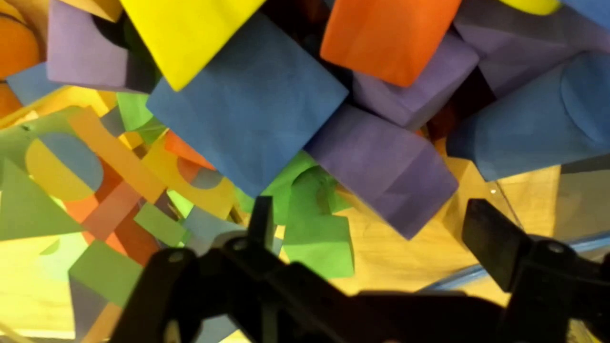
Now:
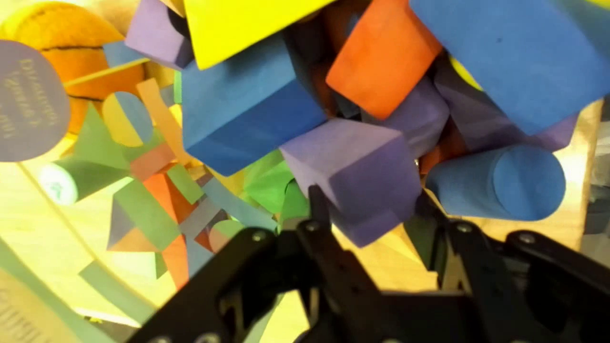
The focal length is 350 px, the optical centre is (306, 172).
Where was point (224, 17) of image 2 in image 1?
out of view
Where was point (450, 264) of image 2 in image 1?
on the gripper
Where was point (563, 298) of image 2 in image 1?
on the gripper
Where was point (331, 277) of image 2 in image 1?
on the gripper
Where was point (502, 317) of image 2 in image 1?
on the gripper
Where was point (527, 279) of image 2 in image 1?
on the gripper
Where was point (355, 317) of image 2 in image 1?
on the gripper
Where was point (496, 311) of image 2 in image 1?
on the gripper
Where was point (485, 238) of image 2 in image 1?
on the gripper
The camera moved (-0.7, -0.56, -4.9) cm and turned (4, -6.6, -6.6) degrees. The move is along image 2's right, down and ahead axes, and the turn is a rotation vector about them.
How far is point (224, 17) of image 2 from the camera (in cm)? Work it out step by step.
Same point in image 1: out of view, so can't triangulate
Estimated depth ≈ 16.0 cm
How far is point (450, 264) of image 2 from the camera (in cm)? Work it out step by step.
Same point in image 1: it moves with the camera, so can't triangulate
Estimated depth ≈ 11.6 cm
